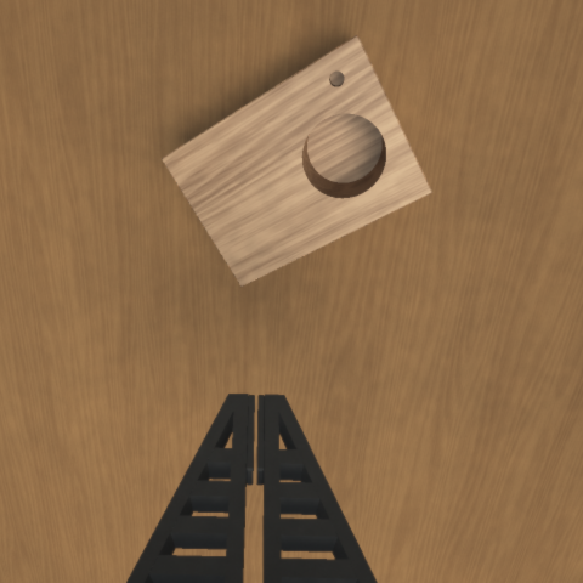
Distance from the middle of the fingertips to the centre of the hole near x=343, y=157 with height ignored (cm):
3.9 cm
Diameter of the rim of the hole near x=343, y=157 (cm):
3.3 cm
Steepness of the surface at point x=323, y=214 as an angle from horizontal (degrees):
0°
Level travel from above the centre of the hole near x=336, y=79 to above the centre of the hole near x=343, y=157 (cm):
2.9 cm
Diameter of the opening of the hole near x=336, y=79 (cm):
0.6 cm
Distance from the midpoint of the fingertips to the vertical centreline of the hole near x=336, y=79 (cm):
6.5 cm
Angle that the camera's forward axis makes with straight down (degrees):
25°
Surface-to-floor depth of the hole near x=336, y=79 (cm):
1.1 cm
